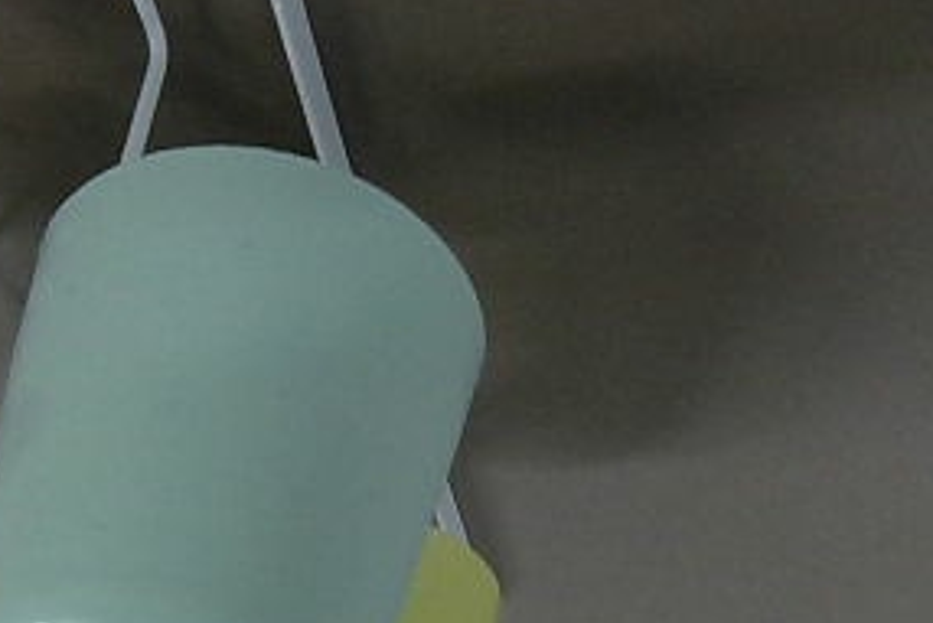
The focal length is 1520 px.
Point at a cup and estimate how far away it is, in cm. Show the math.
Location: (249, 350)
Opposite edges: (0, 427), (416, 549)
Size in pixels = √((416 - 0)² + (549 - 427)²) = 434 px
Actual size ≈ 6.2 cm
Distance = focal length · actual size / size in pixels = 1520 · 6.2 / 434 = 21.7 cm
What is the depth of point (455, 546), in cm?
28.7
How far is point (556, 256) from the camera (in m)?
0.337
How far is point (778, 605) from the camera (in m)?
0.418
